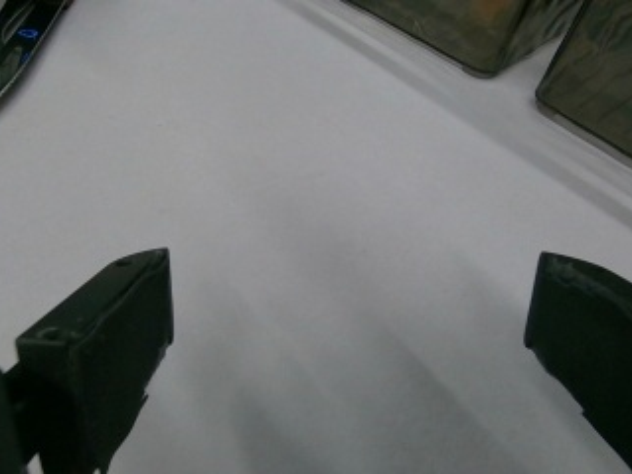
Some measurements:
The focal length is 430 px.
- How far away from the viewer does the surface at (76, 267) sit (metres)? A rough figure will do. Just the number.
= 0.14
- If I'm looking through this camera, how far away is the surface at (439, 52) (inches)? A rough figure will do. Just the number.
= 9
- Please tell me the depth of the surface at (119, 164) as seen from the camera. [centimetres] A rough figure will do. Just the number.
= 17
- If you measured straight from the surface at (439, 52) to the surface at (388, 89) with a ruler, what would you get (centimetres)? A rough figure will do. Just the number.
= 4
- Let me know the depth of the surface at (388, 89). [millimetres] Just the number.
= 198
